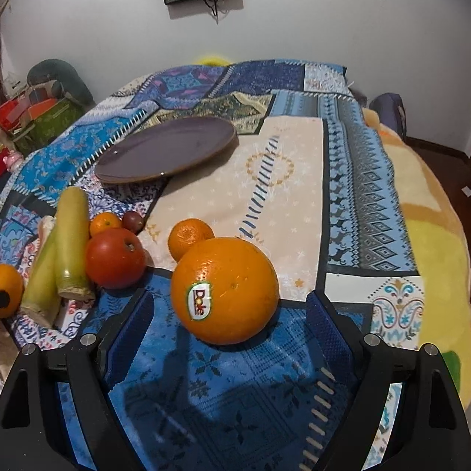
### Tell me which of the tomato at (115, 258) and the stickered orange at (226, 290) sits nearer to the lens. Reply in plain English.
The closer one is the stickered orange.

### please estimate depth for the dark empty plate at (169, 149)
Reply in plain English.
293 mm from the camera.

### Would the stickered orange at (226, 290) go between two walls 40 mm apart? Return a boolean.
false

